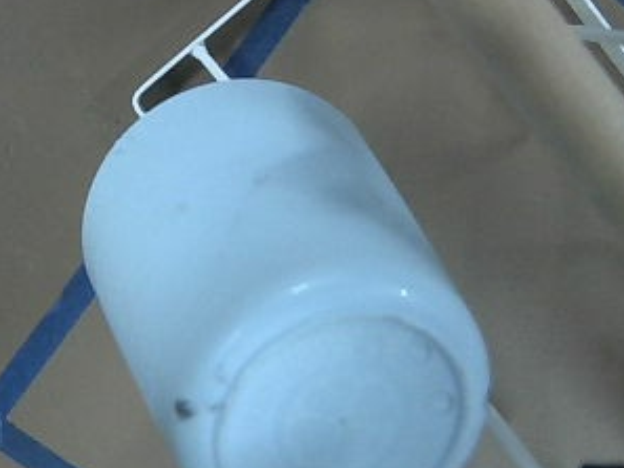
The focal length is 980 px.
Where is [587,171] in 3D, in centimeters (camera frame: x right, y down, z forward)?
(4.2, -1.0, 15.5)

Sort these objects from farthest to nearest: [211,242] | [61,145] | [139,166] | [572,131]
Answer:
[61,145] > [139,166] > [211,242] > [572,131]

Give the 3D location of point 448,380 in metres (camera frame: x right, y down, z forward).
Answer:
(0.023, 0.025, 0.173)

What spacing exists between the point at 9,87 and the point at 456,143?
0.477ft

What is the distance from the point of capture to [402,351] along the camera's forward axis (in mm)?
168

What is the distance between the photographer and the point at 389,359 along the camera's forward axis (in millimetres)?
168

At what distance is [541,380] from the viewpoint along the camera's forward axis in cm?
34.0

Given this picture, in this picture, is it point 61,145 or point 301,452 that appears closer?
point 301,452

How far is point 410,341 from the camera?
16.7cm

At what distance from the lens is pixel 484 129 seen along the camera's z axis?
32.3 cm

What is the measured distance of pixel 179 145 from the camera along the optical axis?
0.202m

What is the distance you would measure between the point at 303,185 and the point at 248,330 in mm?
35

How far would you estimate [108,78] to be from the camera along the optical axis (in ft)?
1.000

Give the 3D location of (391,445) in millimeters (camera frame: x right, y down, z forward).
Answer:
(13, 36, 176)

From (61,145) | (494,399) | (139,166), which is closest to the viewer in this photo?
(139,166)

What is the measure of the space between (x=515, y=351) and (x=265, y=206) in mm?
181

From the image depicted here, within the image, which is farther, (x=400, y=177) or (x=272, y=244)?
(x=400, y=177)

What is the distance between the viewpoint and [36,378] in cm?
32.1

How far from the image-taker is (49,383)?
1.054ft

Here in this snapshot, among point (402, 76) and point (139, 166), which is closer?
point (139, 166)

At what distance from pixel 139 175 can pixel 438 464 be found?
82 millimetres

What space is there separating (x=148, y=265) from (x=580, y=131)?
0.272 ft

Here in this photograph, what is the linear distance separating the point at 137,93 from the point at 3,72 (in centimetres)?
4.4
